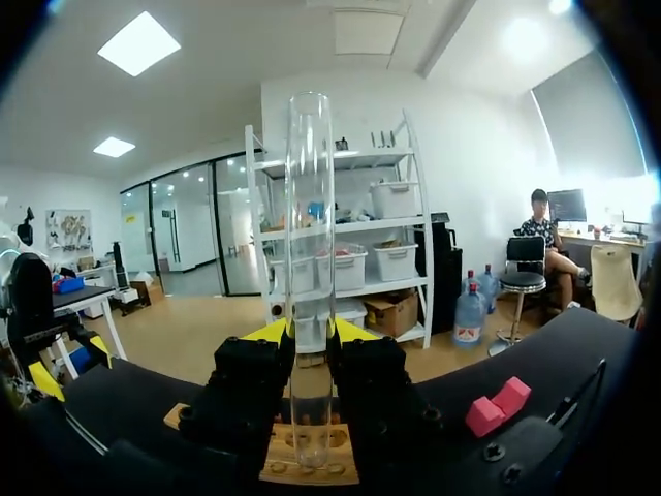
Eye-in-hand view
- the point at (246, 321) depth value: 231 centimetres
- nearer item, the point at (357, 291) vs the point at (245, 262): the point at (357, 291)
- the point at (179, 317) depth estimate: 237 centimetres
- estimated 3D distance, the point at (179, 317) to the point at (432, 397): 305 centimetres
